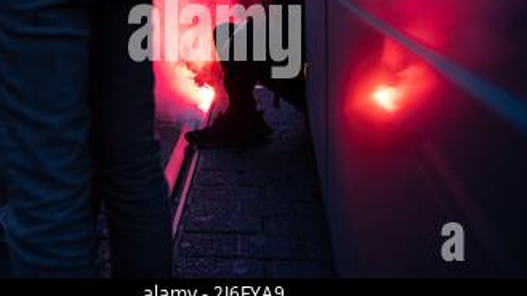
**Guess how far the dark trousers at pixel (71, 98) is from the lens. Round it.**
about 133 cm

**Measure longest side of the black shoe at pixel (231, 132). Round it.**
about 33 cm

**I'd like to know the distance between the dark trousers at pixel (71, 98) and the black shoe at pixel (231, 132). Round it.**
about 184 cm

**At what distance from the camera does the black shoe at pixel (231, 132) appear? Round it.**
about 313 cm

